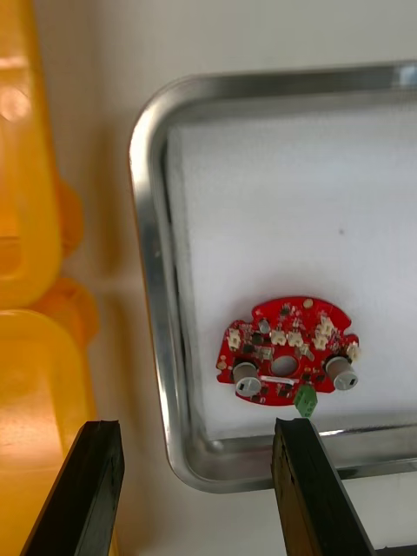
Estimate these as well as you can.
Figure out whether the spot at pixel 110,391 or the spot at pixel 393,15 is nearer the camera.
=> the spot at pixel 393,15
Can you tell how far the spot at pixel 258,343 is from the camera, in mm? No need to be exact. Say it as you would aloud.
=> two hundred nineteen millimetres
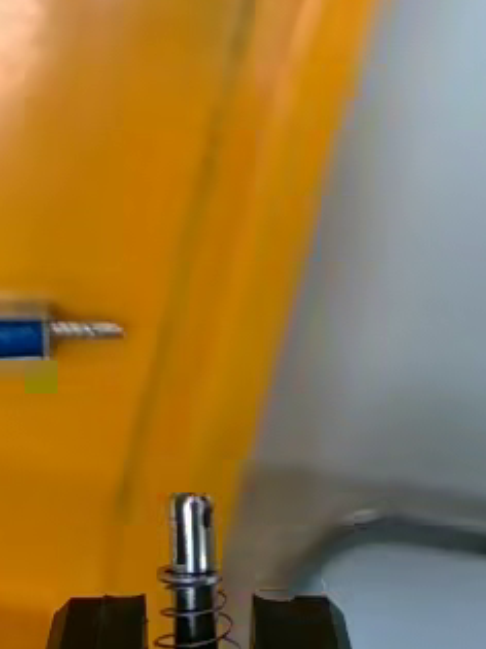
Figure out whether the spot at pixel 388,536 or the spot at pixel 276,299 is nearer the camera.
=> the spot at pixel 276,299
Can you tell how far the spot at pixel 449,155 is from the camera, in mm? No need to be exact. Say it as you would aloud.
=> two hundred sixty millimetres
